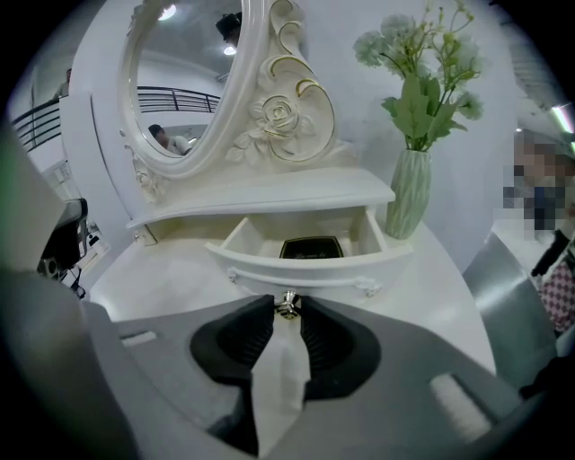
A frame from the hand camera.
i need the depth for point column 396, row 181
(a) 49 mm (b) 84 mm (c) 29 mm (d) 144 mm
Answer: (d)
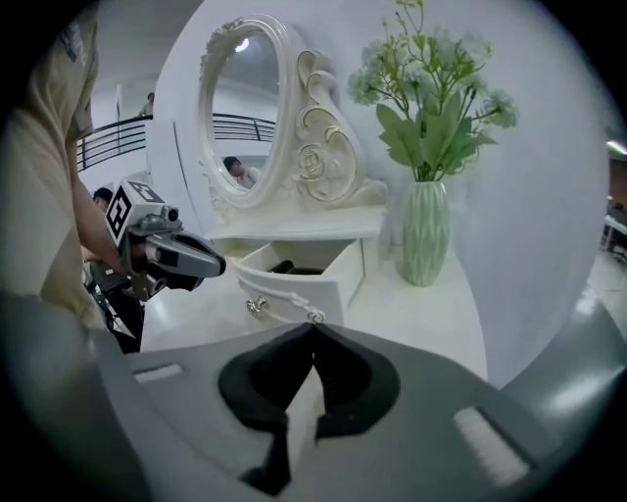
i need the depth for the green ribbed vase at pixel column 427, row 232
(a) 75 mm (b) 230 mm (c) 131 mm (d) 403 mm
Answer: (c)
